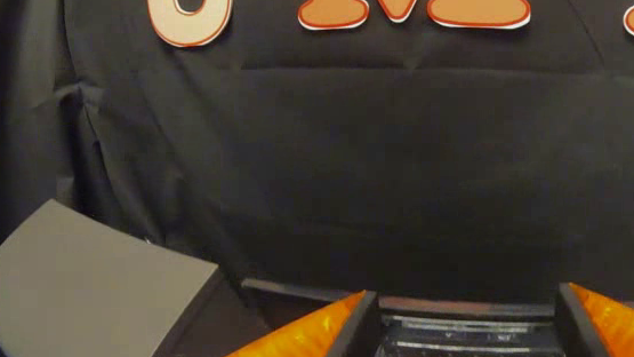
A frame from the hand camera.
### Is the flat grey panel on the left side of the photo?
Yes, it's on the left.

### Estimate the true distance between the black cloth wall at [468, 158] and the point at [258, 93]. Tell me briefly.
That's roughly 40.2 cm.

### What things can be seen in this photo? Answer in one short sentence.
A black backdrop, orange cut-out shapes with pale edges, a flat grey panel, and orange-and-black gripper fingers are in view.

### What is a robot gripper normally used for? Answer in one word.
Grasping

